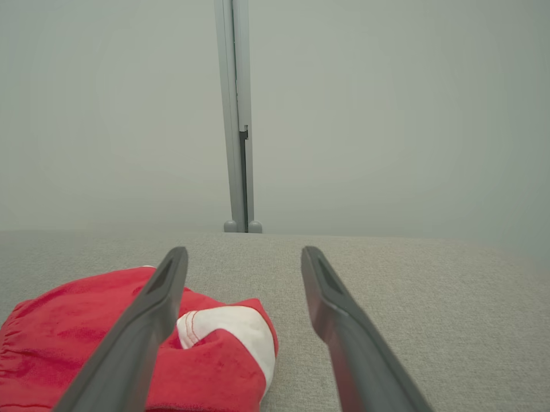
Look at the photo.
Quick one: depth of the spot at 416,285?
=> Around 35.3cm.
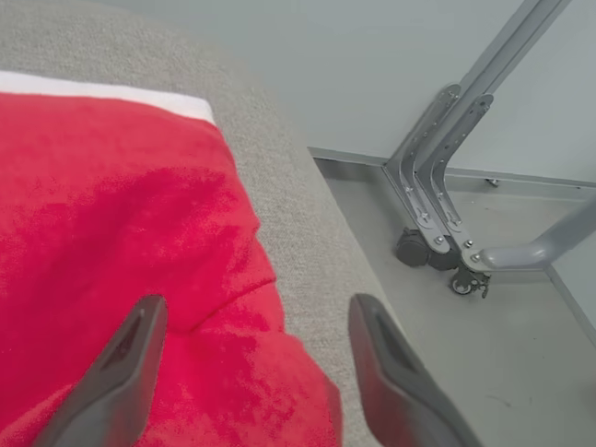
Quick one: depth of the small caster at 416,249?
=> Around 76.9cm.
